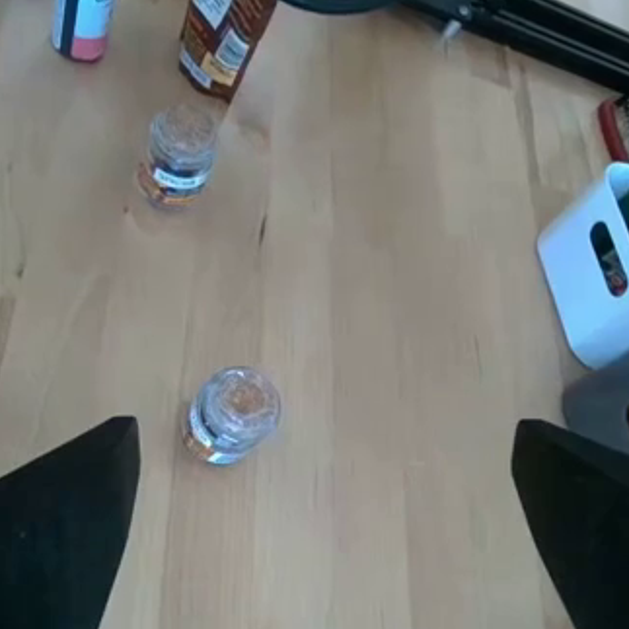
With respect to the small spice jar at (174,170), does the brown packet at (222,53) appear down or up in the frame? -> Up
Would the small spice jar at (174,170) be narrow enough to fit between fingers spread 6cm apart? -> Yes
